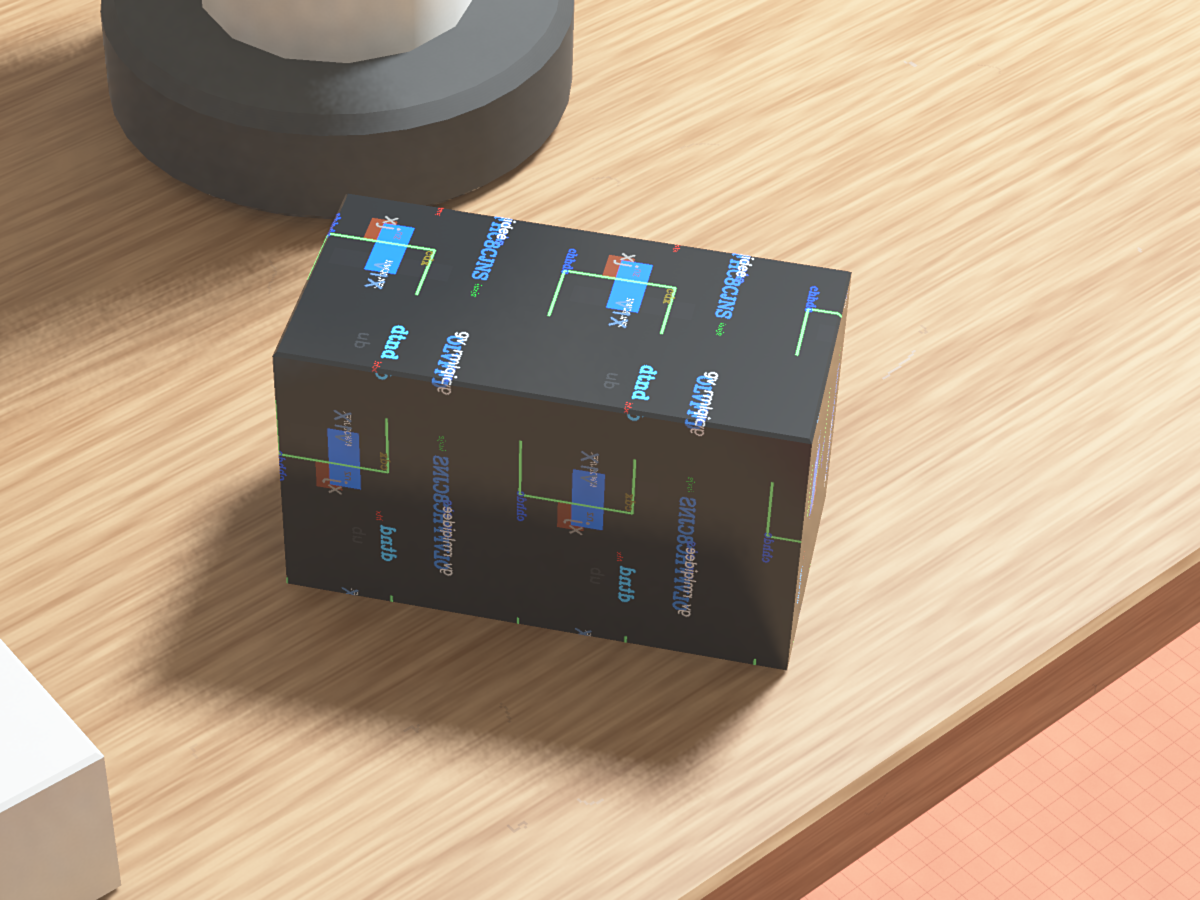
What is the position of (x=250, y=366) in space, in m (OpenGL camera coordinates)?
(-0.090, 0.021, -0.729)

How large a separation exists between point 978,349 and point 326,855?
234mm

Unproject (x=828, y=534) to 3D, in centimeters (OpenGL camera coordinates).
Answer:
(5.6, -2.1, -69.0)

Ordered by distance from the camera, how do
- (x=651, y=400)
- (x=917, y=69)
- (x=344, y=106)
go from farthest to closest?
1. (x=917, y=69)
2. (x=344, y=106)
3. (x=651, y=400)

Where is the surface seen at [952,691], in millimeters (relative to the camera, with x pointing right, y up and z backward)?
(81, -56, -653)

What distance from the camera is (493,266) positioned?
2.122 ft

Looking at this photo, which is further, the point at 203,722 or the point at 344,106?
the point at 344,106

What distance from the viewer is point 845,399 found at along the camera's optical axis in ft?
2.384

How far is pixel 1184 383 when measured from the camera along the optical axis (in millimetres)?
735

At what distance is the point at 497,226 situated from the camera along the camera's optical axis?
0.658 meters

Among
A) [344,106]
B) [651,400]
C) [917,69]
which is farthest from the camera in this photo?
[917,69]

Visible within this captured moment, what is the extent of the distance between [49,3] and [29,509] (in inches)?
8.58

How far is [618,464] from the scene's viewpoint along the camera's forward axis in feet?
2.044

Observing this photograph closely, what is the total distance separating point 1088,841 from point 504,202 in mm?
733

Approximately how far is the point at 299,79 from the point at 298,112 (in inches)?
0.59

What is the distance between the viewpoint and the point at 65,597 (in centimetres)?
66.7

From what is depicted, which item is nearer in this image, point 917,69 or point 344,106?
point 344,106

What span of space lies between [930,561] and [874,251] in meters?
0.119

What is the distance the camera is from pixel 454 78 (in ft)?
2.509

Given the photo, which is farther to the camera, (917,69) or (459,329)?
(917,69)

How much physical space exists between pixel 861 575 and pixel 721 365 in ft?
0.271

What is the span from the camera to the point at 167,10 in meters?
0.784

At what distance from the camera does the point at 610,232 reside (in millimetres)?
774
